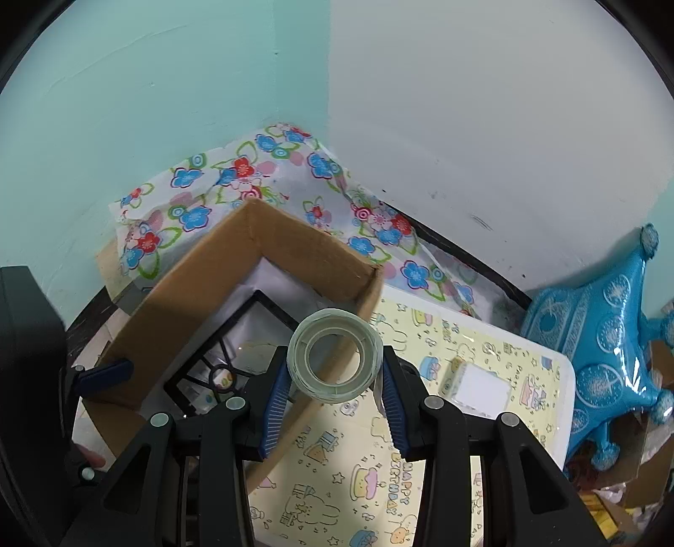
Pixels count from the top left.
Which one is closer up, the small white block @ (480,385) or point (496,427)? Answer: Point (496,427), it seems.
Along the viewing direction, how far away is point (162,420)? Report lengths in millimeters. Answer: 61 millimeters or so.
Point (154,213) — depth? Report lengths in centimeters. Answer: 45.7 centimeters.
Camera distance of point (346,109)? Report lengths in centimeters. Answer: Maybe 49.2 centimeters.
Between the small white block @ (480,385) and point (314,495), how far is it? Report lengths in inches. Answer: That's roughly 9.3 inches.
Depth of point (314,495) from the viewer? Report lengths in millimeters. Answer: Depth: 221 millimeters.
